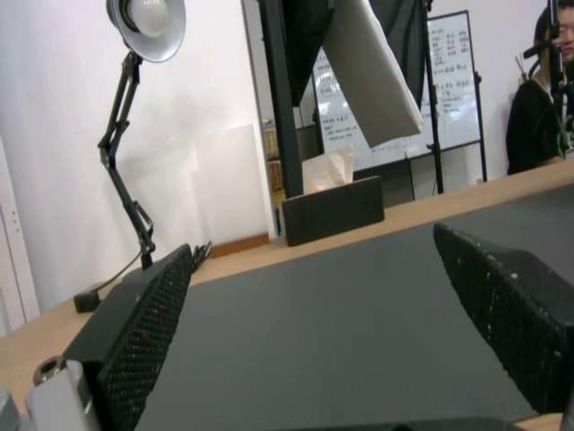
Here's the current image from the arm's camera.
Input: I'd like the distance from the camera to the surface at (36,126).
Output: Its depth is about 29.3 inches.
Input: Identify whichever of the surface at (140,156) and the surface at (458,58) lies farther from the camera.
Output: the surface at (458,58)
Input: Of the surface at (374,397) and the surface at (414,337), which lies nearer to the camera?
Output: The surface at (374,397).
Input: Using depth, how far is the surface at (36,126) from the surface at (140,156)?
Output: Roughly 10.5 inches in a straight line.
